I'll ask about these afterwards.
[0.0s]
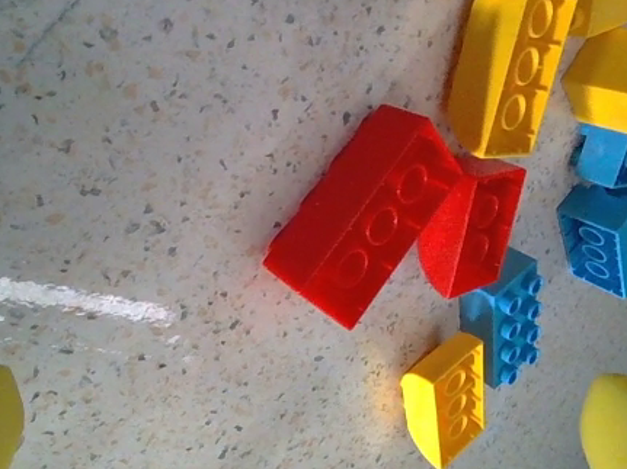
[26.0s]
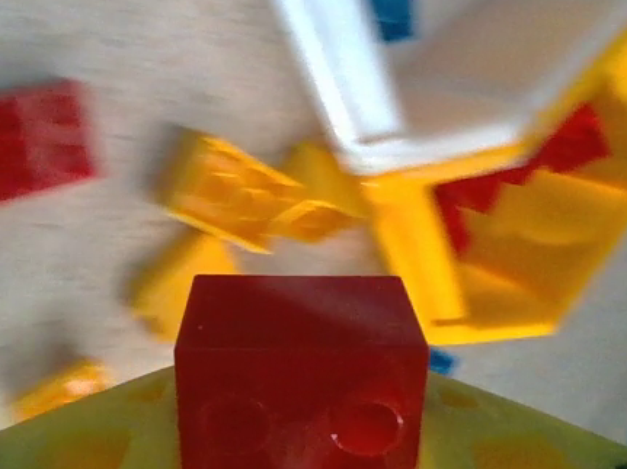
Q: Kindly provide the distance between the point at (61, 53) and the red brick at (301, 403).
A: about 15.8 centimetres
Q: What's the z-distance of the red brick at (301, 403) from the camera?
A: about 7.0 centimetres
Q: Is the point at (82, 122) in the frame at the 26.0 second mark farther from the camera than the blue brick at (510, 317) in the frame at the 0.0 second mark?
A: no
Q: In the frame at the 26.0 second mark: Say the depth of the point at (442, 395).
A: about 8.2 centimetres
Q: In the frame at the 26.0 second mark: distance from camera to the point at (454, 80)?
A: about 24.6 centimetres
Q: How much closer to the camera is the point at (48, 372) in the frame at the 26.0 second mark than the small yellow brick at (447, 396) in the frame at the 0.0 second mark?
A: 3.6 centimetres
